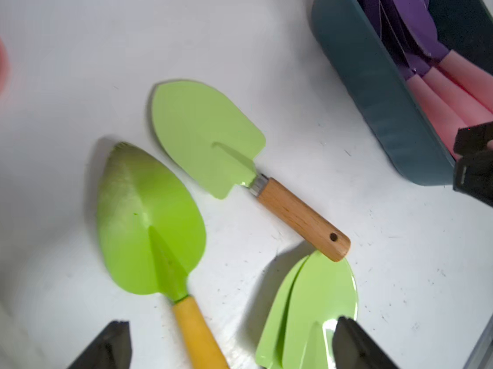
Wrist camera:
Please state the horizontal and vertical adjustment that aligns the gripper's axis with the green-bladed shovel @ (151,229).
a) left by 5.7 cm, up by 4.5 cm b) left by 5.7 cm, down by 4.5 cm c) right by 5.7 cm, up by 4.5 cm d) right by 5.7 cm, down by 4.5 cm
b
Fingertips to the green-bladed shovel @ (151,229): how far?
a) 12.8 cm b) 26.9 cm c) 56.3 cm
a
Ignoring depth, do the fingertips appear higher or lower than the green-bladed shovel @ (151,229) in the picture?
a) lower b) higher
a
